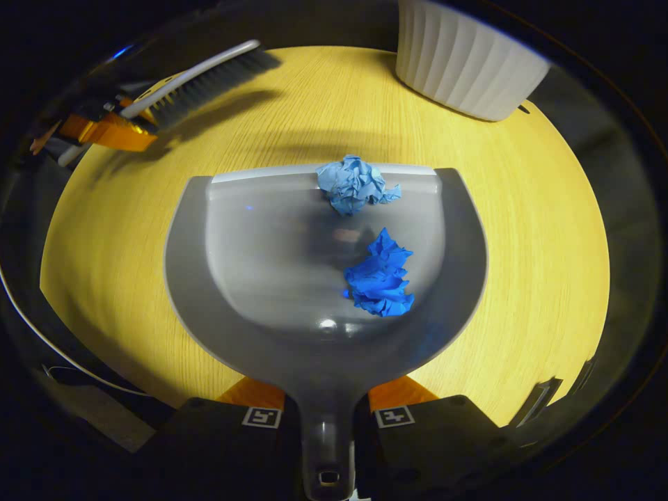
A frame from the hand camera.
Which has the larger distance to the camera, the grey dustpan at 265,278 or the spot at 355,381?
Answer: grey dustpan at 265,278
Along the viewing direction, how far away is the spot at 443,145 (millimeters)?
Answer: 184
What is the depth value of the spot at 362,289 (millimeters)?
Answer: 130
